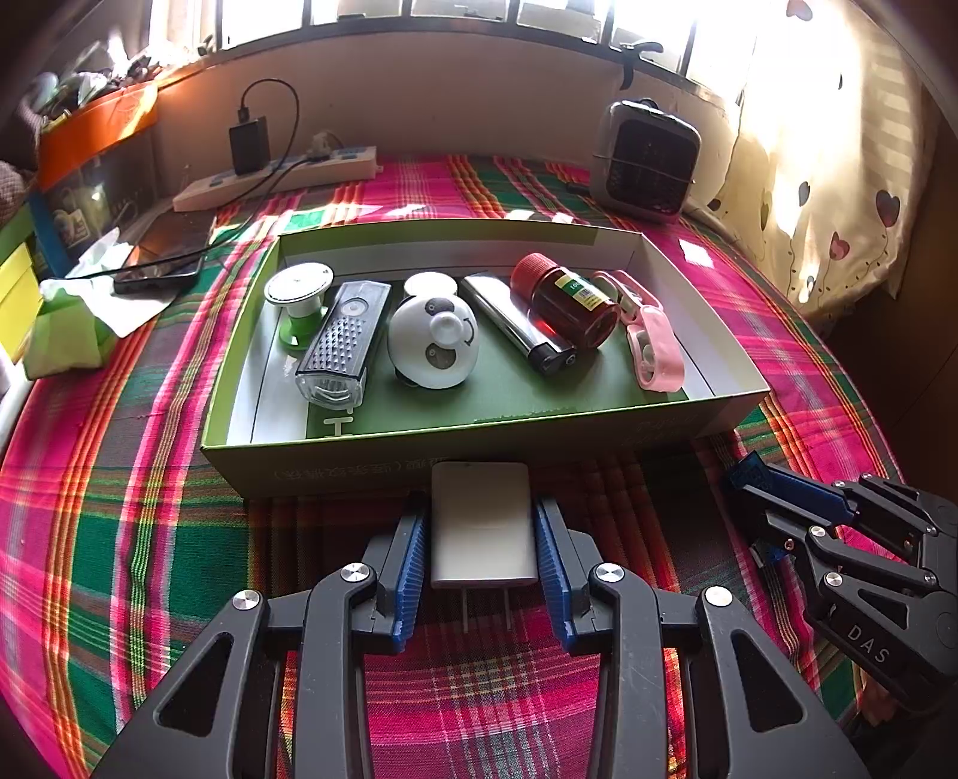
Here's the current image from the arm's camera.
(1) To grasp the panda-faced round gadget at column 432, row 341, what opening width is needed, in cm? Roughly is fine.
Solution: 4 cm
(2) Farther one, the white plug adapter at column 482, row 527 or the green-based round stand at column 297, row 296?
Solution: the green-based round stand
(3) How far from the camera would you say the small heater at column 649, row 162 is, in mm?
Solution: 296 mm
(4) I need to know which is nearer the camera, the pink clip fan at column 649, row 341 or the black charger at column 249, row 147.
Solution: the pink clip fan
